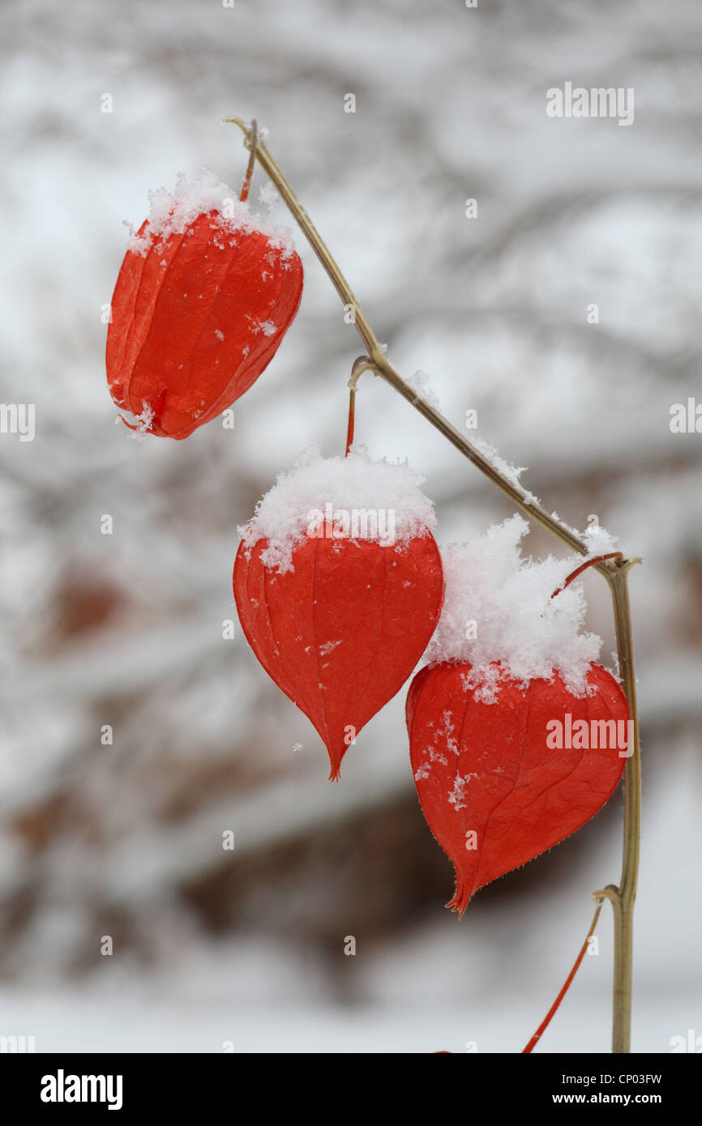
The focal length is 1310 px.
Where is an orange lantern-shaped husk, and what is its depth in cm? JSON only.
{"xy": [199, 309], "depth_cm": 22.9}
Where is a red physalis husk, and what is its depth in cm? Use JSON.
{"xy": [511, 765], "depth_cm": 23.5}
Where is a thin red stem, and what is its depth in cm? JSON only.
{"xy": [563, 989], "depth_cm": 23.0}
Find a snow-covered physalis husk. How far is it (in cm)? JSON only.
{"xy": [340, 589], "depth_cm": 22.3}
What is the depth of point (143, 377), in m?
0.230
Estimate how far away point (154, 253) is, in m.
0.234
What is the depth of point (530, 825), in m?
0.240
